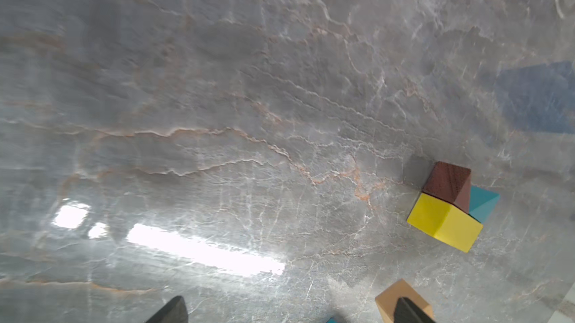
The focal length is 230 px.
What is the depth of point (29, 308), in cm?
12.2
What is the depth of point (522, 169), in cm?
26.3
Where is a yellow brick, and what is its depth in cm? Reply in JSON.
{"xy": [438, 218], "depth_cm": 19.0}
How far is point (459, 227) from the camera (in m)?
0.197
